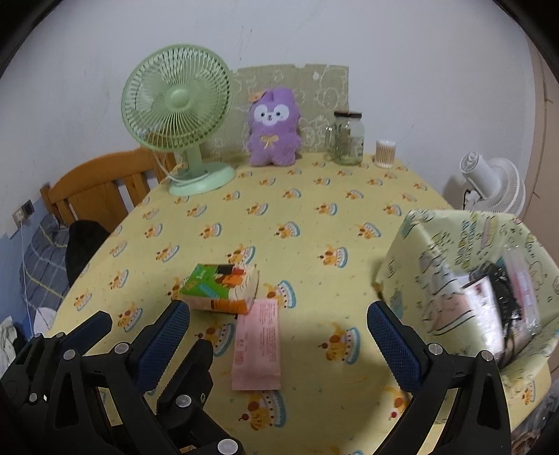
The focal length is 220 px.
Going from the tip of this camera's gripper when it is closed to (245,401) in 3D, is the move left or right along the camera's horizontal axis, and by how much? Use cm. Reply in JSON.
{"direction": "left", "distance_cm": 2.7}

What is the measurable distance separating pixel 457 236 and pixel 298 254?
0.619 feet

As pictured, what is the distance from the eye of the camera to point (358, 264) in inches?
9.74

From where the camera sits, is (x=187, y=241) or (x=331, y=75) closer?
(x=187, y=241)

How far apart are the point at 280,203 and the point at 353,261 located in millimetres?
178

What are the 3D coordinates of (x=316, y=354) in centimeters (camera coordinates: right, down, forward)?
(3.4, 9.8, 16.7)

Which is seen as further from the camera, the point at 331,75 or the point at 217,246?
the point at 331,75

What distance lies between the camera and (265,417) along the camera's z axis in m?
0.126

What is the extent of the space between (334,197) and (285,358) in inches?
11.72

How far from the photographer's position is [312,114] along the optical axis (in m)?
0.543

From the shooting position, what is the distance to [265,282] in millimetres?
238

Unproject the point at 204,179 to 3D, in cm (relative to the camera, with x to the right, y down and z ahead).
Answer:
(-16.6, -13.9, 45.5)

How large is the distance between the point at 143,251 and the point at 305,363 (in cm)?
28.8

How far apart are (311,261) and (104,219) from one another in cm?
95.6

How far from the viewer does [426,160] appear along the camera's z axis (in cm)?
58.9

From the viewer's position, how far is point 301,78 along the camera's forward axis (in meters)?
0.476

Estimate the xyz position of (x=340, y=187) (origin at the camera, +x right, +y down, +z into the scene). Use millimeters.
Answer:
(127, -108, 414)

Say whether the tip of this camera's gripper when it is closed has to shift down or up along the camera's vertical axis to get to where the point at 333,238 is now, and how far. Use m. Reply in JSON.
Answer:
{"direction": "up", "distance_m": 0.041}

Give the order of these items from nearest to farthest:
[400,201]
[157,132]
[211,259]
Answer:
1. [211,259]
2. [157,132]
3. [400,201]

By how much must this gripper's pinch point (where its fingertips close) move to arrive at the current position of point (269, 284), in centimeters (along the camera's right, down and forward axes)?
(-1.0, 1.1, 10.7)

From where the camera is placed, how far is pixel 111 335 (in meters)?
0.179

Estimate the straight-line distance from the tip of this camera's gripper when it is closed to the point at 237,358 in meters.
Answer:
0.078

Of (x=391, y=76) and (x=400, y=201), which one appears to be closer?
(x=400, y=201)

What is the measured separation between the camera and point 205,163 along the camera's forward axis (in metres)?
0.541

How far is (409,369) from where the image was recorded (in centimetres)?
6.0

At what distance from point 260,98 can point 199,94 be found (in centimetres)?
23.4

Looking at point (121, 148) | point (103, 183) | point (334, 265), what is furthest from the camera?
point (103, 183)
